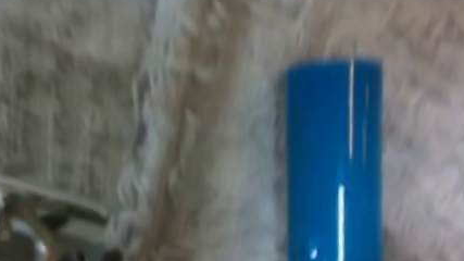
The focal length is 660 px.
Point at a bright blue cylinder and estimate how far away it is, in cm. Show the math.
Location: (334, 96)
Edge pixels: (289, 237), (381, 237)
Size in pixels = 381 - 289 = 92 px
True size ≈ 1.7 cm
Depth = focal length * true size / size in pixels = 660 * 1.7 / 92 = 12.2 cm
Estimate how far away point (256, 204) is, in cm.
13.8
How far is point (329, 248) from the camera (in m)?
0.12
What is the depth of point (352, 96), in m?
0.12
